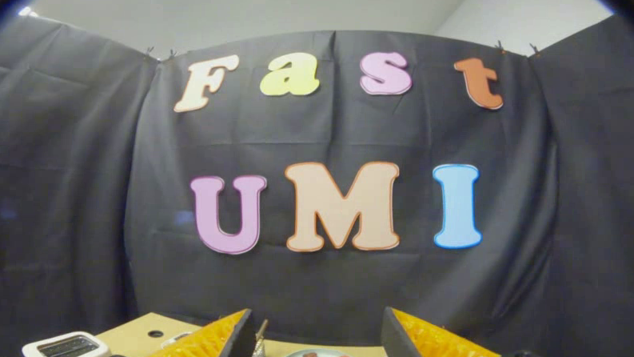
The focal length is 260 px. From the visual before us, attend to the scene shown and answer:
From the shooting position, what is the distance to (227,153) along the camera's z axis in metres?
0.944

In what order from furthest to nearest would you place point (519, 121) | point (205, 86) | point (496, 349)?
point (205, 86)
point (519, 121)
point (496, 349)

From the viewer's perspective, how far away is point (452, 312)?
677mm

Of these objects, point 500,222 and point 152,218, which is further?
point 152,218

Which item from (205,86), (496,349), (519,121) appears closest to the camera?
(496,349)

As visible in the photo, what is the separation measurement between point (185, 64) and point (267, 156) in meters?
0.853

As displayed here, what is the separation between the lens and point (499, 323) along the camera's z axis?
0.636m

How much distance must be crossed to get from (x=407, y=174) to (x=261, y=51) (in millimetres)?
900

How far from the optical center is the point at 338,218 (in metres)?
0.816

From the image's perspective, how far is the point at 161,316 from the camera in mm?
730

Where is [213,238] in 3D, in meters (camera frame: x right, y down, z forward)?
(-0.370, 0.233, 0.860)

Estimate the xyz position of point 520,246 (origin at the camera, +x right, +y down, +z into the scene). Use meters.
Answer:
(0.733, 0.246, 0.700)

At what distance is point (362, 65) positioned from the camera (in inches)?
37.98

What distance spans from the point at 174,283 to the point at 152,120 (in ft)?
2.815

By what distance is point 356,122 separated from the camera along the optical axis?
35.34 inches

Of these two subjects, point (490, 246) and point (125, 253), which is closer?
point (490, 246)

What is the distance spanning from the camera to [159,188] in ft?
3.122

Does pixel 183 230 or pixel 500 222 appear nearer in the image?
pixel 500 222

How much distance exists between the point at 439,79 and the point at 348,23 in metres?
1.220

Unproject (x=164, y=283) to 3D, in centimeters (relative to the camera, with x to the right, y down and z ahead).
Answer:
(-61.6, 45.3, 83.4)

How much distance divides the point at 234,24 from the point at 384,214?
6.638ft

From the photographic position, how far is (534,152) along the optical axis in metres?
0.762

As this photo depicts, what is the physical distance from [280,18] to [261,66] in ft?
3.702
